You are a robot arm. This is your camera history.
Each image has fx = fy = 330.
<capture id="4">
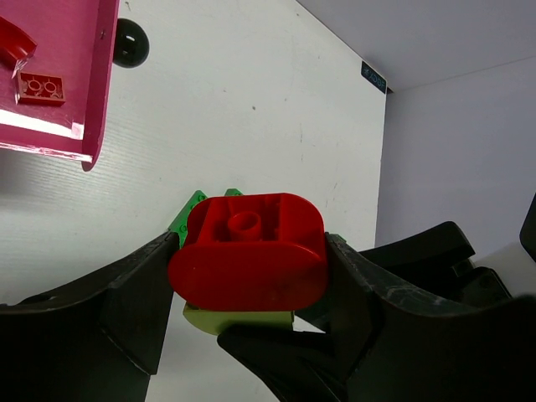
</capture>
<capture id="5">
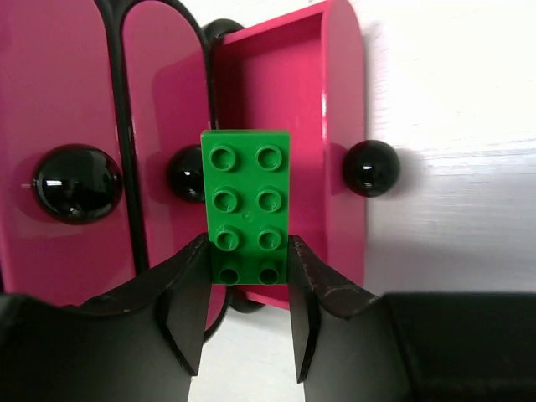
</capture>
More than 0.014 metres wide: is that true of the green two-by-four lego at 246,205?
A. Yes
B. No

A

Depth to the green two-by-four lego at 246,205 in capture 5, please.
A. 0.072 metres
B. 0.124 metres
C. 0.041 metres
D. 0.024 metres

B

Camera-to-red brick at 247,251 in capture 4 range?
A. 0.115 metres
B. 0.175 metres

A

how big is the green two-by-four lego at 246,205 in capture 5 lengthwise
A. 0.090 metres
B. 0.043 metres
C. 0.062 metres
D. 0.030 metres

C

